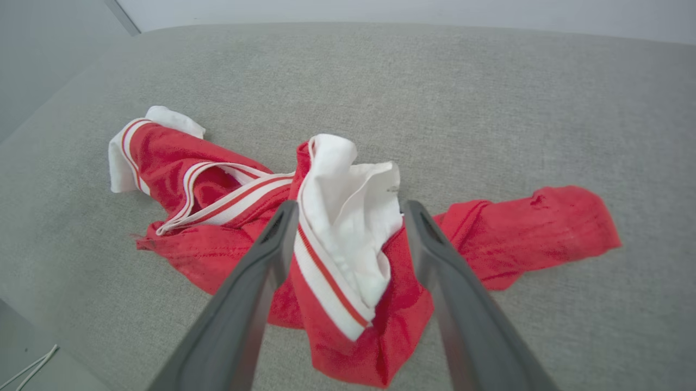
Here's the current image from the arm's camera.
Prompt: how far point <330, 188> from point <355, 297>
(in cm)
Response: 5.9 cm

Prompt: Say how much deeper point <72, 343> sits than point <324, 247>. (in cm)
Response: 6.7 cm

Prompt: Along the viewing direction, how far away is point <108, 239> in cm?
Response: 24.5 cm

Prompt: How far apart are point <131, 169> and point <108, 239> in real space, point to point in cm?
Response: 7.6 cm

